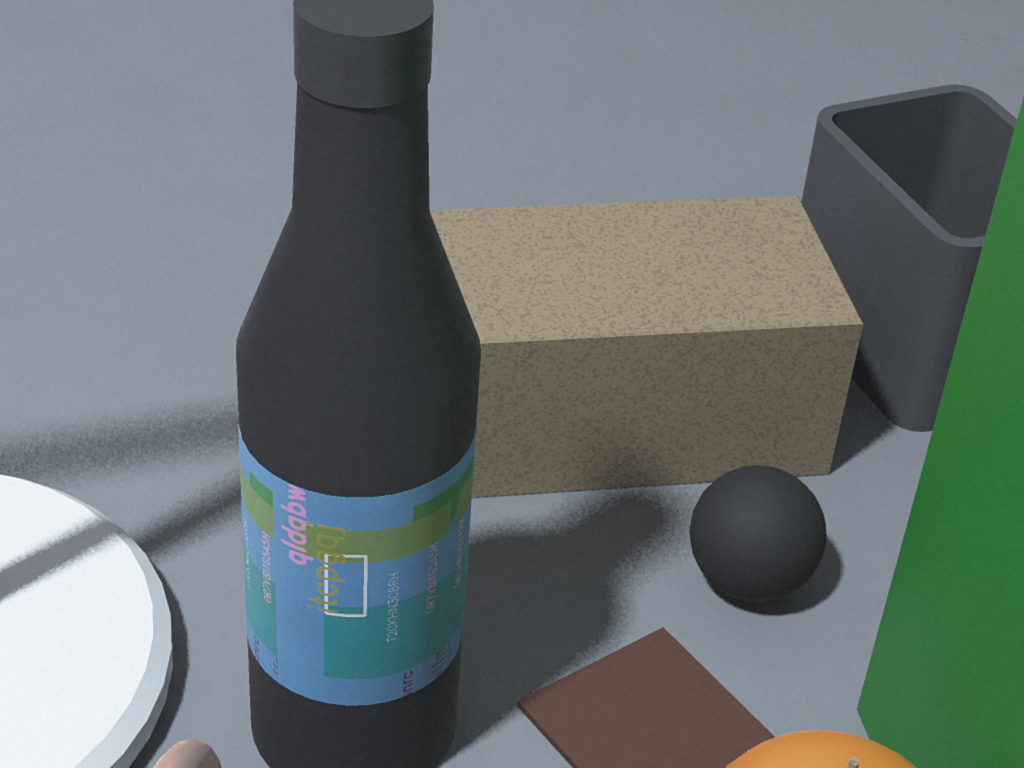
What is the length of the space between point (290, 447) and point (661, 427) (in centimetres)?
19.9

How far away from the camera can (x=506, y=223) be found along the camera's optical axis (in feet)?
2.044

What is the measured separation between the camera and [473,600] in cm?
57.7

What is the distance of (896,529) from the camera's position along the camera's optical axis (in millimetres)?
615

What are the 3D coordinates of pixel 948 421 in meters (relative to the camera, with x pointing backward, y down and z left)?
(-0.472, 0.010, -0.112)

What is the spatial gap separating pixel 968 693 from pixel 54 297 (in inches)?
14.80

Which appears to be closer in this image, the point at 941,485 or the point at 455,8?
the point at 941,485

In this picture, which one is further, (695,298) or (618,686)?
(695,298)

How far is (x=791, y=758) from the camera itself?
0.455 m

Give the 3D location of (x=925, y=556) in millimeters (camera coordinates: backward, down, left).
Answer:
(-492, 46, -111)

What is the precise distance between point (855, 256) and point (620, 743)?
0.709 feet

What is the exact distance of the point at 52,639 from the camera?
1.735 ft

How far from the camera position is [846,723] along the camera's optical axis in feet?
1.794

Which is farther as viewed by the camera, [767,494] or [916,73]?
[916,73]

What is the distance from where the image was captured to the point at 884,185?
0.631m

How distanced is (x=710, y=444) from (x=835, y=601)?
0.068 metres

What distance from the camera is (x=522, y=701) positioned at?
0.542 m

